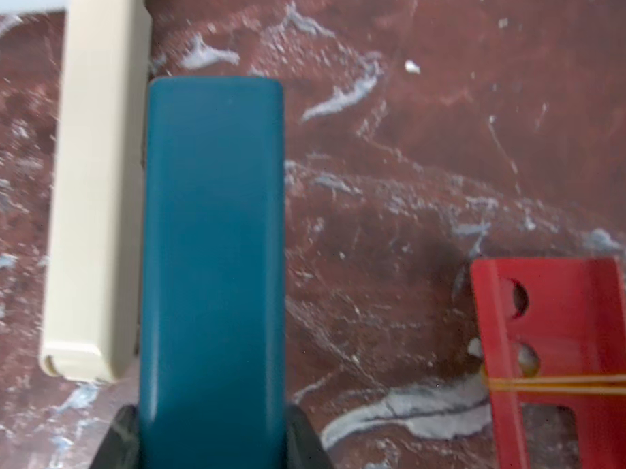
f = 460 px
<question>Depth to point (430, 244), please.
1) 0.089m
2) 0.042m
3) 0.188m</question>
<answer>3</answer>
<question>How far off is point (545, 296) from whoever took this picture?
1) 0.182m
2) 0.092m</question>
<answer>1</answer>
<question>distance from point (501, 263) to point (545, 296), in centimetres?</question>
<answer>1.6cm</answer>
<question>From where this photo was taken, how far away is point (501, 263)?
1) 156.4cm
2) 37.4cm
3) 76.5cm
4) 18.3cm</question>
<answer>4</answer>
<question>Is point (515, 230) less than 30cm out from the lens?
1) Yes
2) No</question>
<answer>1</answer>
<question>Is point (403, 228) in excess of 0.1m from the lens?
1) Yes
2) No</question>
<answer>1</answer>
